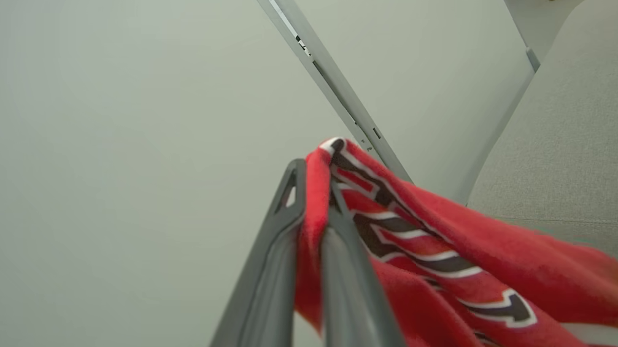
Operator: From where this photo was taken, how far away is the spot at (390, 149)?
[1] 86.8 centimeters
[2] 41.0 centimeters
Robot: [1]
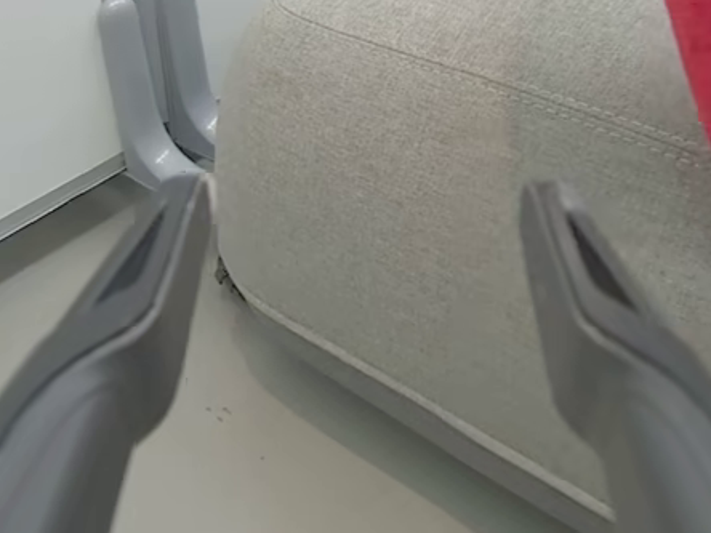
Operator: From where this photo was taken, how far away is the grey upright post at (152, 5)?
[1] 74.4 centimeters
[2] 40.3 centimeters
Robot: [1]
